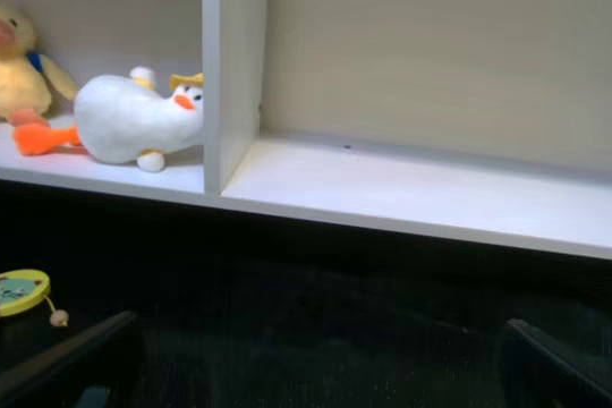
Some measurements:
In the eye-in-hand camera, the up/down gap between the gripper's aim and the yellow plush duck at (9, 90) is 0.5 cm up.
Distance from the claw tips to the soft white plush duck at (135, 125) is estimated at 27.8 cm.
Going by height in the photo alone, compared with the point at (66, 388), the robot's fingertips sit higher.
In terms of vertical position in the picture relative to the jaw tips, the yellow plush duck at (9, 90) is further up.
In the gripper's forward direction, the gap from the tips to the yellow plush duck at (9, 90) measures 30.3 cm.
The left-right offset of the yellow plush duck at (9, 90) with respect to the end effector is 31.6 cm to the left.
